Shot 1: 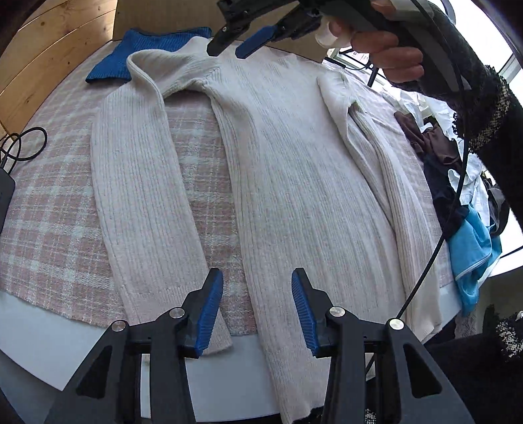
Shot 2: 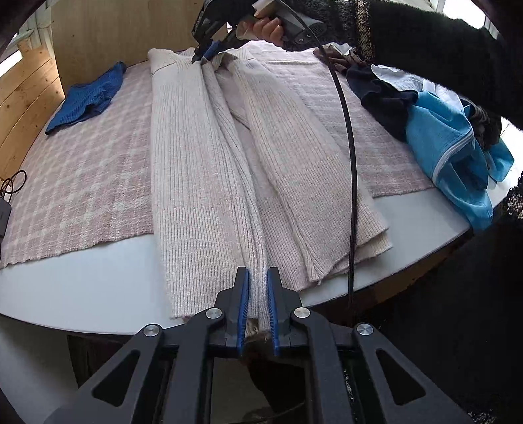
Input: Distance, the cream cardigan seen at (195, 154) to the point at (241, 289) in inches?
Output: 5 inches.
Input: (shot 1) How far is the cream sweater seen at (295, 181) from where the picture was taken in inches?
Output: 8 inches.
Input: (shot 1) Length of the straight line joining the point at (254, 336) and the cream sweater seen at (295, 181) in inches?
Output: 6 inches.
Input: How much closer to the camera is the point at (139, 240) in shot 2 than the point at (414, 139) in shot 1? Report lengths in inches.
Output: 9 inches.
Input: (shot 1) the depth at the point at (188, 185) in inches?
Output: 7 inches.
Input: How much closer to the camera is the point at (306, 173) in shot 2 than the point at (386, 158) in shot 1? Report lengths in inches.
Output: 3 inches.
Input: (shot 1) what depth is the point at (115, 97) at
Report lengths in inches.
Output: 7 inches.
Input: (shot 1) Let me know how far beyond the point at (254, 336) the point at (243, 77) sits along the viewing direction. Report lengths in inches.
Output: 5 inches.
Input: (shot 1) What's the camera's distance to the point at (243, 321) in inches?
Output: 6 inches.
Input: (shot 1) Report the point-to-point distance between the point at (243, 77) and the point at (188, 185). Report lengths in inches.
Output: 8 inches.
